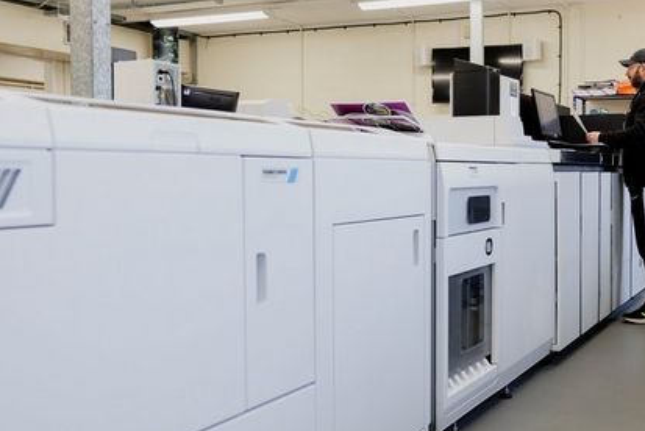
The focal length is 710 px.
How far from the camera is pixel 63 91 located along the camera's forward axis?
9561 mm

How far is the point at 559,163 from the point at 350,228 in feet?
6.07

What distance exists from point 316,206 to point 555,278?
1.95 m

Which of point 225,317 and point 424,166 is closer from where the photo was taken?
point 225,317

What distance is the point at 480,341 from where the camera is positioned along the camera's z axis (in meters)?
2.72

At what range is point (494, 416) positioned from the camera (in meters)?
2.74

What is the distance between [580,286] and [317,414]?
7.52 ft

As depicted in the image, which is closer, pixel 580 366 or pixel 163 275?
pixel 163 275

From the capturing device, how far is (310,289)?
69.3 inches

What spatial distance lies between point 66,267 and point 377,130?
1.18 m

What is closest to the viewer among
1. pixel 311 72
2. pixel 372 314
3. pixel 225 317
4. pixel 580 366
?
pixel 225 317

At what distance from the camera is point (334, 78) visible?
9.21 m

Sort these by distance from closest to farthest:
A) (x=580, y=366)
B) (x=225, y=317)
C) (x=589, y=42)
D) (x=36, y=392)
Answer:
(x=36, y=392), (x=225, y=317), (x=580, y=366), (x=589, y=42)

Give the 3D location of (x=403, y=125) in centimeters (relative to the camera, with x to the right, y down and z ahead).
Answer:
(30, -33, 260)

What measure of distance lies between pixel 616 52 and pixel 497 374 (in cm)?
585

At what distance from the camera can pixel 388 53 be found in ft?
28.9

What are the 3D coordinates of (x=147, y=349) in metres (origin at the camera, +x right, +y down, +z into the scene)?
(-0.30, 0.23, 1.35)

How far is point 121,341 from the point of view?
130cm

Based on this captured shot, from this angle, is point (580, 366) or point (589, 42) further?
point (589, 42)

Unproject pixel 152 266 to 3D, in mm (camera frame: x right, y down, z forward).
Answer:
(-299, 87, 1350)

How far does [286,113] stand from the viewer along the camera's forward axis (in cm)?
241

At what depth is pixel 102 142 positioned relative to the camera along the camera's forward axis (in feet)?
4.10

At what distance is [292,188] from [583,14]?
6990mm
